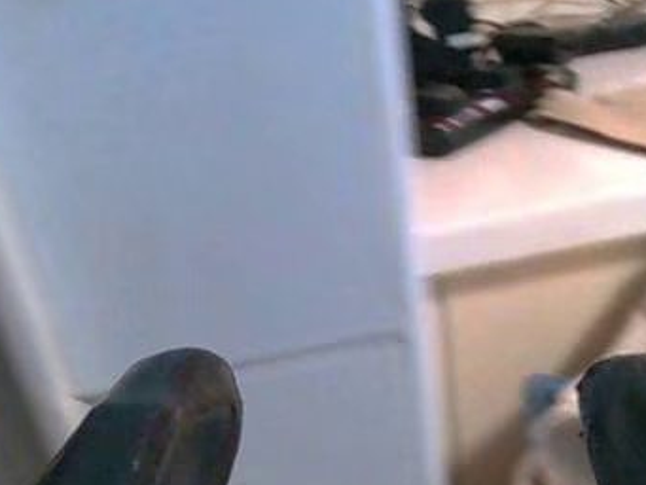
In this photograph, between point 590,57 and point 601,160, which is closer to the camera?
point 601,160

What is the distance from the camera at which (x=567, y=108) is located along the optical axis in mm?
740

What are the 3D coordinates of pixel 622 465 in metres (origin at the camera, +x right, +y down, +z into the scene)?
(0.036, 0.027, 0.088)

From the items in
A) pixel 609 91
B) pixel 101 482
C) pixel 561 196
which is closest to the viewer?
pixel 101 482

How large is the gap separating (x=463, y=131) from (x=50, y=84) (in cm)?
51.5

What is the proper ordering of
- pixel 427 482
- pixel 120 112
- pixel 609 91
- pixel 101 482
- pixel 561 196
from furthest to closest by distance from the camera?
1. pixel 609 91
2. pixel 561 196
3. pixel 427 482
4. pixel 120 112
5. pixel 101 482

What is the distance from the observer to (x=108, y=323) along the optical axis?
26.8 centimetres

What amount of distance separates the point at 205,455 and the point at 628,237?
1.753ft

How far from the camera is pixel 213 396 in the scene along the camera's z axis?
3.51 inches

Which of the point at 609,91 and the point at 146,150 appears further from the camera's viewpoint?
the point at 609,91

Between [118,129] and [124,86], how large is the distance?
0.01 metres

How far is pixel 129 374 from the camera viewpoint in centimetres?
9.1

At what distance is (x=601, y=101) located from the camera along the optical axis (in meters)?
0.77

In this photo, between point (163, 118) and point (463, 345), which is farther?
point (463, 345)

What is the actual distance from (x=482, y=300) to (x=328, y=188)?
1.093ft

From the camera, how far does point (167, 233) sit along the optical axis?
263 mm

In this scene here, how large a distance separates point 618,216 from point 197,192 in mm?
387

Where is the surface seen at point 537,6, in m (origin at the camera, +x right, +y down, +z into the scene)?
(0.270, -0.294, 0.982)

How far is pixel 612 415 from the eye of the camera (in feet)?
0.30

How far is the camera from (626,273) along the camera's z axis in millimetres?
578

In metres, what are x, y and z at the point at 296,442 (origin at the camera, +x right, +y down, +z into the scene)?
(-0.011, 0.082, 0.305)

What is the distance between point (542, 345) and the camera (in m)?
0.60

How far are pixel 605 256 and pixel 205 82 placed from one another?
16.19 inches
